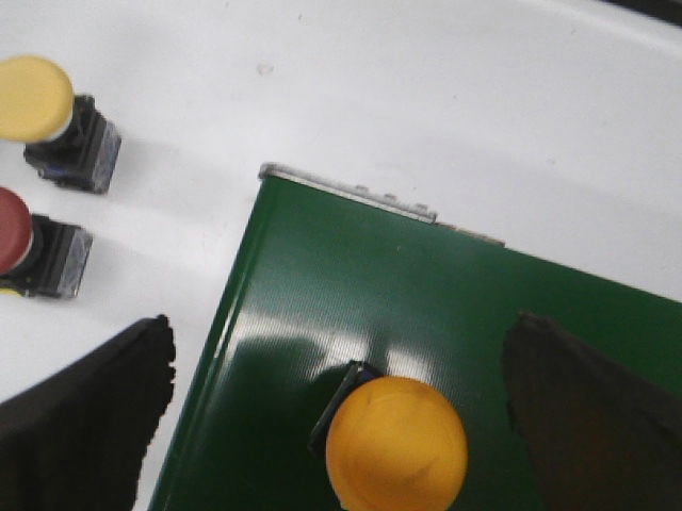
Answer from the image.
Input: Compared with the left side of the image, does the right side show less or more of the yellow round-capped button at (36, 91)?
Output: less
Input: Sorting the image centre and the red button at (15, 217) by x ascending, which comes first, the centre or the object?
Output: the object
